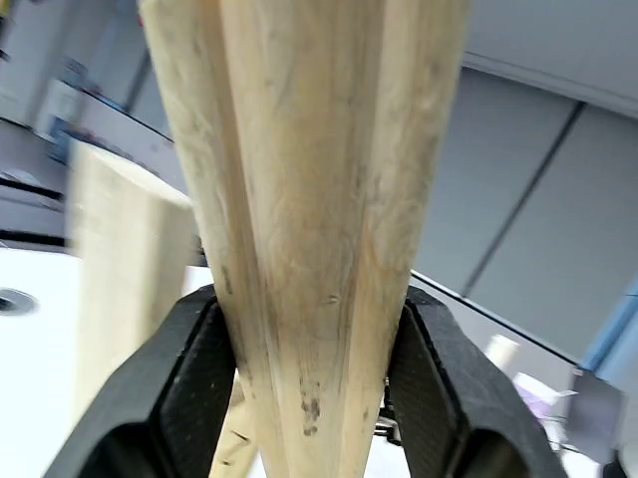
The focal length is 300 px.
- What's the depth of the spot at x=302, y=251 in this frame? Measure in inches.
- 2.4 inches or so.
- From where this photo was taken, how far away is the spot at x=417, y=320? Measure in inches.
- It's 2.8 inches away.
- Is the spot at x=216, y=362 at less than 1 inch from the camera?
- No.
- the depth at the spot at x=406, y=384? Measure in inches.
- That's 2.8 inches.
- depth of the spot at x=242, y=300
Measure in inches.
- 2.7 inches from the camera.
